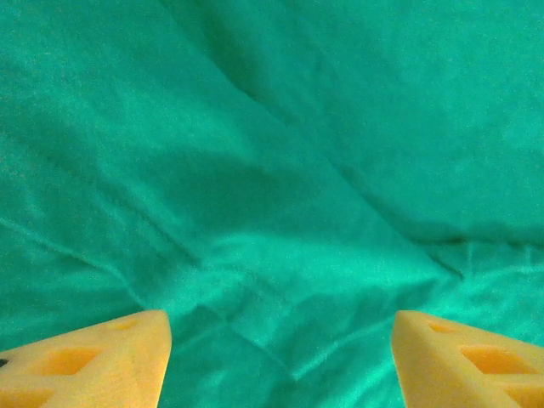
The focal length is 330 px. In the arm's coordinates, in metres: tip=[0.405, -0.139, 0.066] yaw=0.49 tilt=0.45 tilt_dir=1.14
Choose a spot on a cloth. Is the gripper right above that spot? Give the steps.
Cloth: pixel (282, 173)
Where the gripper would land: (243, 277)
Gap right in the picture ≈ 0.016 m
Gap up in the picture ≈ 0.040 m
Picture right, in the arm's axes = (cos(yaw), sin(yaw)) = (cos(0.49), sin(0.49)) = (0.882, 0.471)
Picture up, in the arm's axes = (-sin(yaw), cos(yaw)) = (-0.471, 0.882)
Move = gap right * picture right + gap up * picture up = 0.016 * (0.882, 0.471) + 0.040 * (-0.471, 0.882) = (-0.005, 0.043) m
New position = tip + move = (0.405, -0.139) + (-0.005, 0.043) = (0.400, -0.096) m
Distance to move = sqrt((-0.005)^2 + 0.043^2) = 0.043 m
Lined up (within 0.02 m)? 0.043 >= 0.02, so no
